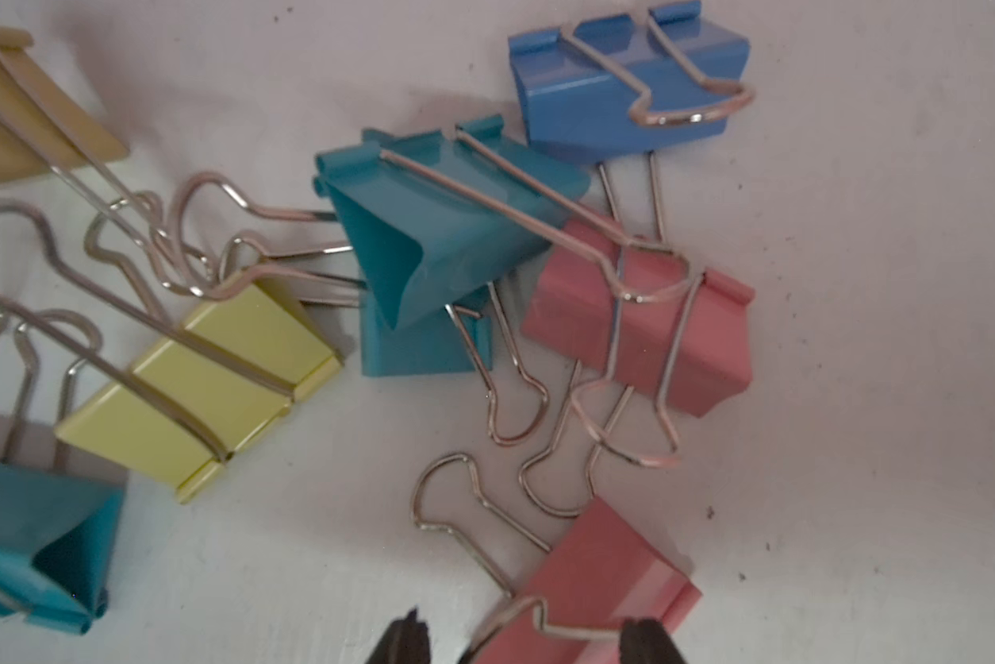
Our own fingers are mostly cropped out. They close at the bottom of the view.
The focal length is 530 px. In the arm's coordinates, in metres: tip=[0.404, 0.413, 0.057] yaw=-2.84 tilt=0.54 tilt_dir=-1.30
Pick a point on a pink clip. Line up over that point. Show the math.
Pink clip: pixel (591, 573)
Spot straight below the gripper: (538, 582)
Error right in the picture ≈ 0.014 m
Error up in the picture ≈ 0.003 m
Picture right, in the arm's axes = (cos(yaw), sin(yaw)) = (cos(-2.84), sin(-2.84)) = (-0.955, -0.297)
Picture up, in the arm's axes = (-sin(yaw), cos(yaw)) = (0.297, -0.955)
Move = error right * picture right + error up * picture up = 0.014 * (-0.955, -0.297) + 0.003 * (0.297, -0.955) = (-0.012, -0.007) m
Goal = tip + move = (0.404, 0.413) + (-0.012, -0.007) = (0.392, 0.406) m
Length of the move = sqrt((-0.012)^2 + (-0.007)^2) = 0.014 m
Lined up already (within 0.02 m)? 0.014 < 0.02, so yes
